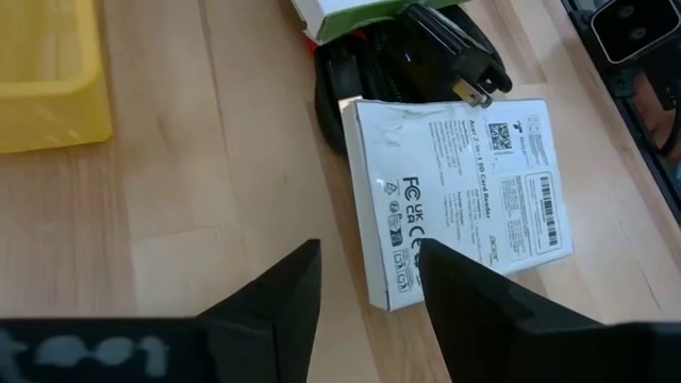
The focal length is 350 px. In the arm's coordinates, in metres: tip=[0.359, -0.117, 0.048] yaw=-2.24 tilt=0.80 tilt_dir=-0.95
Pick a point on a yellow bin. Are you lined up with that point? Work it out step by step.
Yellow bin: at (55, 115)
Where the gripper would land if lowered vertically: (333, 282)
Offset right in the image ≈ -0.103 m
Offset up in the image ≈ 0.041 m
Image right, in the arm's axes = (cos(yaw), sin(yaw)) = (cos(-2.24), sin(-2.24)) = (-0.620, -0.784)
Image up, in the arm's axes = (-sin(yaw), cos(yaw)) = (0.784, -0.620)
Move = offset right × image right + offset up × image up = -0.103 × (-0.620, -0.784) + 0.041 × (0.784, -0.620) = (0.096, 0.055) m
Goal = tip + move = (0.359, -0.117) + (0.096, 0.055) = (0.455, -0.062) m
Distance to move = √(0.096² + 0.055²) = 0.111 m
Lined up (within 0.02 m)? 0.111 ≥ 0.02, so no
